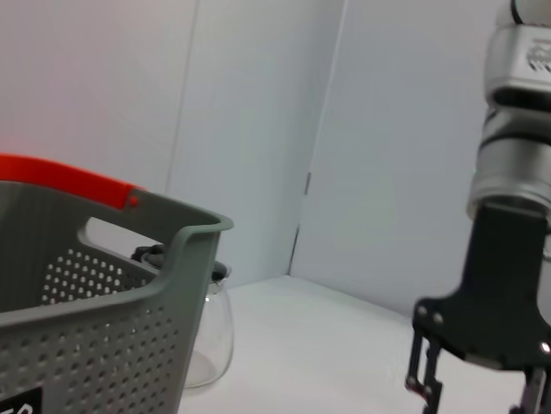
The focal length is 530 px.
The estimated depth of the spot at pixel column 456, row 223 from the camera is 0.925 meters.
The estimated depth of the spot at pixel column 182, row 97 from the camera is 0.680 meters.
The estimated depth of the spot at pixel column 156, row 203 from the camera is 0.441 meters.
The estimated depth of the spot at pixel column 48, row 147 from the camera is 0.527 meters.
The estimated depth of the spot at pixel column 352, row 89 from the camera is 1.014 meters.
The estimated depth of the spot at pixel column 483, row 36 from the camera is 0.915 meters.
